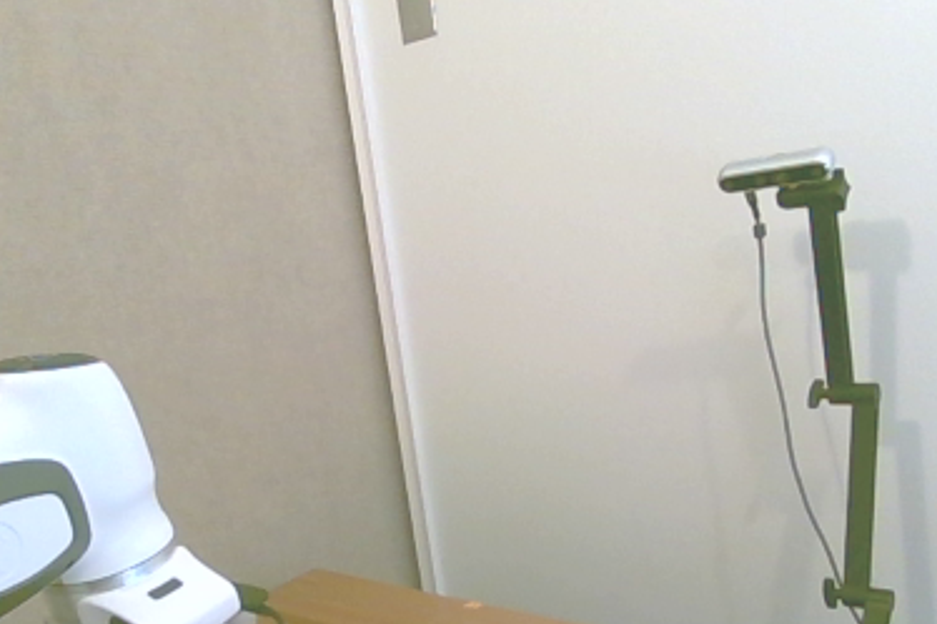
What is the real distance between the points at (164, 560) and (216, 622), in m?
0.057
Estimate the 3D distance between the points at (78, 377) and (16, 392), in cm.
3.5
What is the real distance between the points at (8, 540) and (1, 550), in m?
0.006
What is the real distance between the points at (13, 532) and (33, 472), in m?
0.035
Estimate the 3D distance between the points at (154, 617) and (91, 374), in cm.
14.9
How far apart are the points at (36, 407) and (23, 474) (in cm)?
4.4
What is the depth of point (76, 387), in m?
0.578
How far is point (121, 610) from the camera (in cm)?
59.7
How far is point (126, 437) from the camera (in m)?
0.601
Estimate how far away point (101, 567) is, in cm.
60.0
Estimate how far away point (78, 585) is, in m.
0.602
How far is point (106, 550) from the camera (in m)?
0.599
